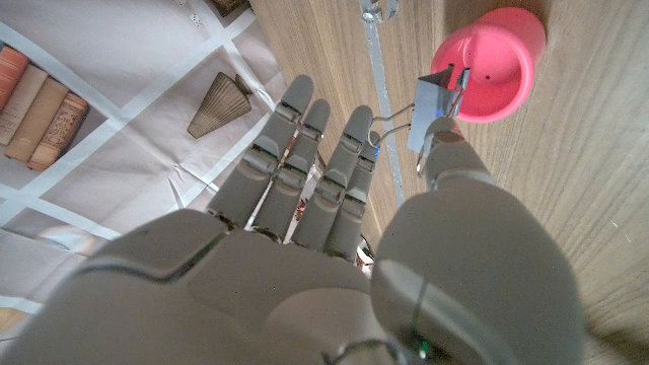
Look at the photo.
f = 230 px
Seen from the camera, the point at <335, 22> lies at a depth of 11.2 inches.
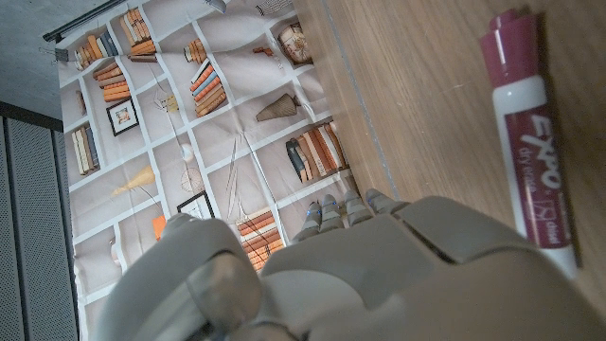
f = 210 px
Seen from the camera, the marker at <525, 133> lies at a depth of 3.8 inches.
